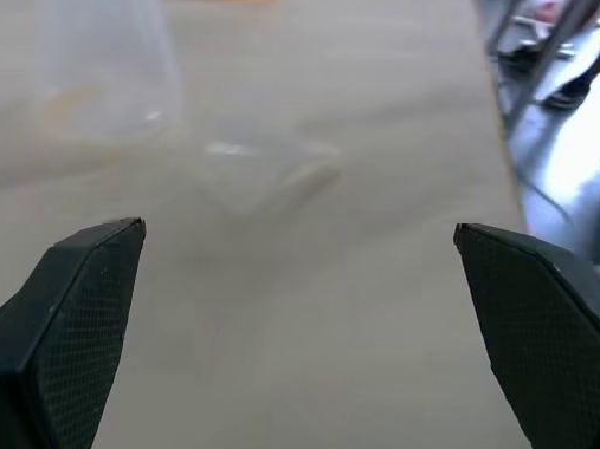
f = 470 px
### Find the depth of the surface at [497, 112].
It's roughly 36.9 cm from the lens.

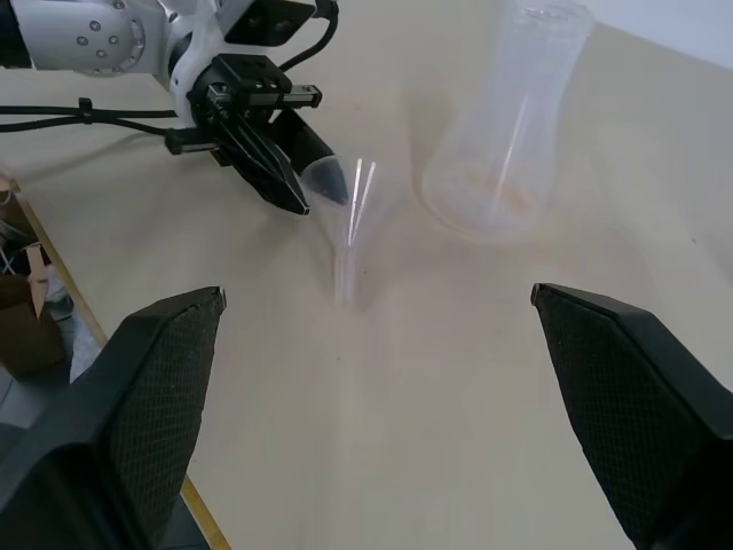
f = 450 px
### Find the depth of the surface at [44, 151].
It's roughly 30.5 cm from the lens.

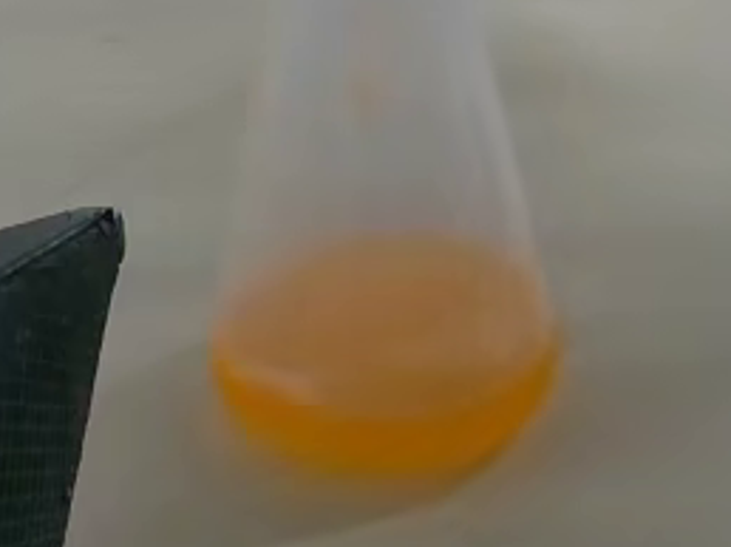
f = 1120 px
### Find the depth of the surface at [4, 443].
It's roughly 7.6 cm from the lens.

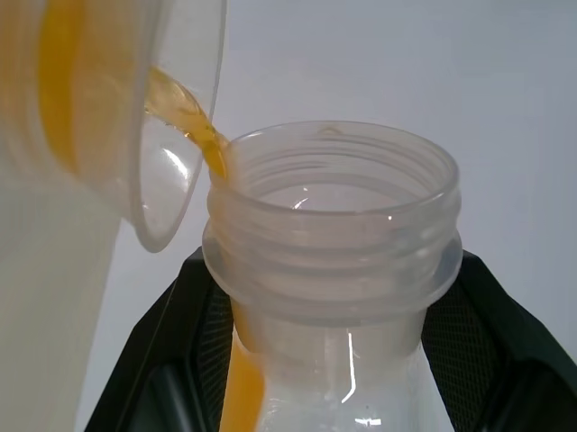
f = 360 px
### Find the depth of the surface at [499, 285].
It's roughly 6.9 cm from the lens.

